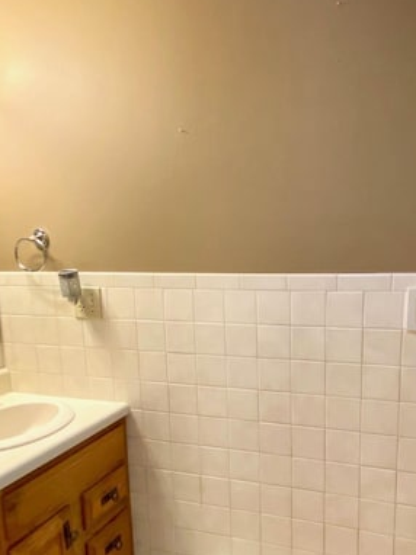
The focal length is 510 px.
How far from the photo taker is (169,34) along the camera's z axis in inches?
65.8

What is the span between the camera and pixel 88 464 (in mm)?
1606

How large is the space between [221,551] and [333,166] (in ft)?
4.48

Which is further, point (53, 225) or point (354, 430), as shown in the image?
point (53, 225)

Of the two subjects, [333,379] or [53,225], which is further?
[53,225]

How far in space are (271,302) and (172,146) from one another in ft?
1.91

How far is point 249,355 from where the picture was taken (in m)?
1.63

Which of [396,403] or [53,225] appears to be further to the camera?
[53,225]

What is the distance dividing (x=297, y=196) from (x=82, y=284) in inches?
31.9

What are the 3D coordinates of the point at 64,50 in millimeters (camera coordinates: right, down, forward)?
(-450, -711, 1807)

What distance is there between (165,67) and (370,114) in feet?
2.11

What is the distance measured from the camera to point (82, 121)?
1.80 metres

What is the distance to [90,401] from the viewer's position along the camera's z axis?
73.4 inches

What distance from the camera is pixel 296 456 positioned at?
1601mm

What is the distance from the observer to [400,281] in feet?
4.74

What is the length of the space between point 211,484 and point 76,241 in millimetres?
972

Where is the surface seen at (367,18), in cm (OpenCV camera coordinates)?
(44, -69, 147)

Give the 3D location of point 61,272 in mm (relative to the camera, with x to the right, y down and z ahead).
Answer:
(-497, 1, 1833)

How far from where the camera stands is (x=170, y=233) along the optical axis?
1.71 m

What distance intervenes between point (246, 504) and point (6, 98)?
1630 mm

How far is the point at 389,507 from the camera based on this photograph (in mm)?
1495
